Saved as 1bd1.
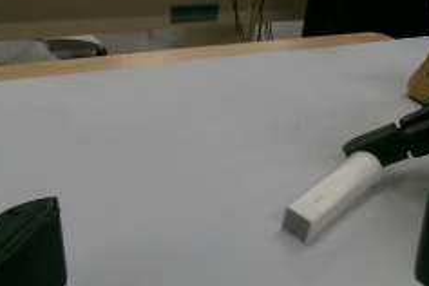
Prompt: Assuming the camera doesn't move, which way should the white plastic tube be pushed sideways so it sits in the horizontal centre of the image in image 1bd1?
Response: Left.

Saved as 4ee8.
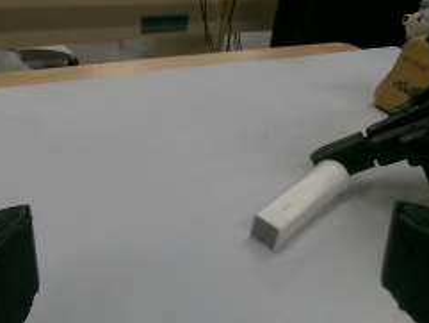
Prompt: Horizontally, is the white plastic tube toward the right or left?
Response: Right.

